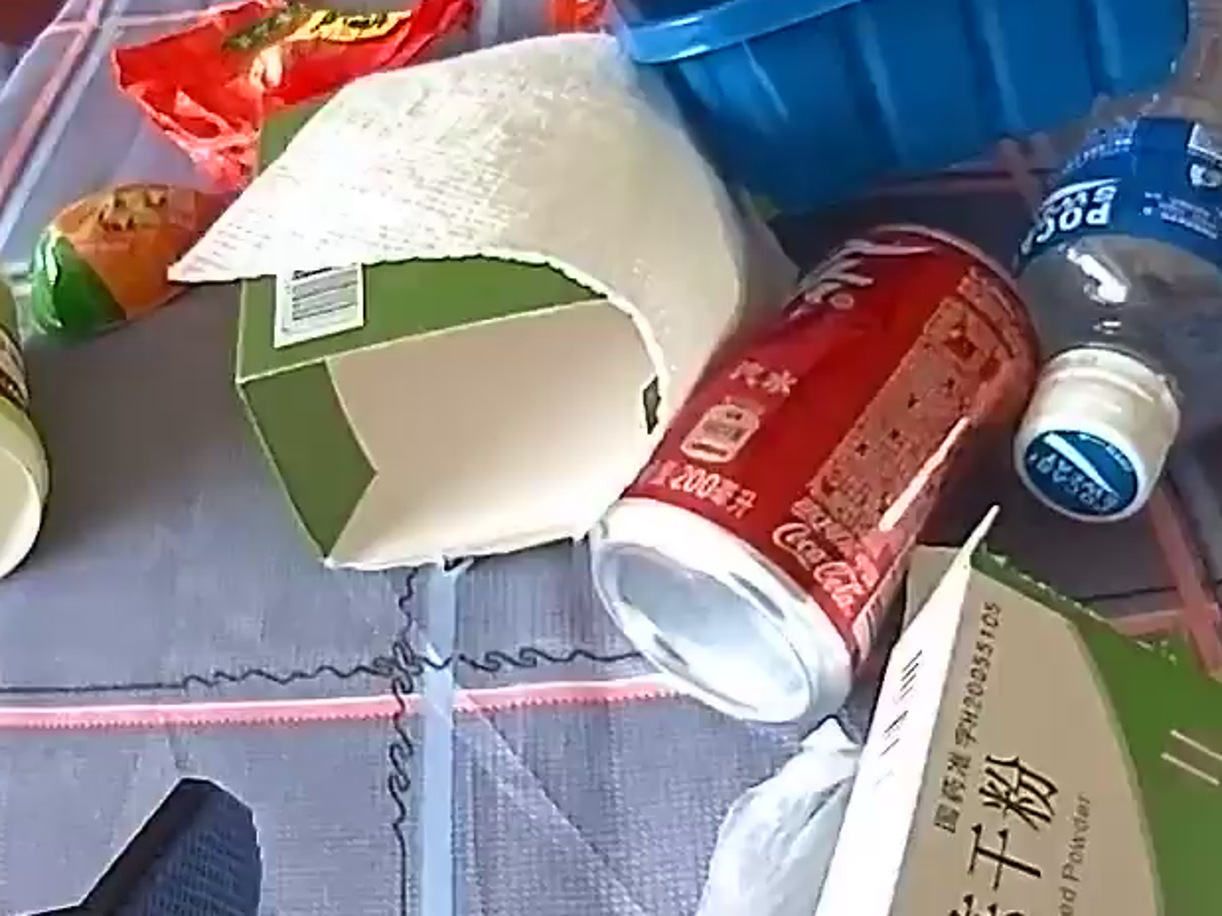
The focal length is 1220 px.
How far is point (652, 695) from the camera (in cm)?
24.0
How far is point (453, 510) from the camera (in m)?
0.261
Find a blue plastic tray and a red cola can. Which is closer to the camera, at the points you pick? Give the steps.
Blue plastic tray: pixel (918, 6), depth ≈ 24.5 cm
Red cola can: pixel (824, 468), depth ≈ 20.8 cm
Depths: 20.8 < 24.5
Closer: red cola can
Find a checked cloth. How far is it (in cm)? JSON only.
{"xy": [310, 818], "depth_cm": 22.2}
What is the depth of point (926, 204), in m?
0.339
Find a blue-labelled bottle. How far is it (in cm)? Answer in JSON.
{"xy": [1157, 289], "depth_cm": 24.0}
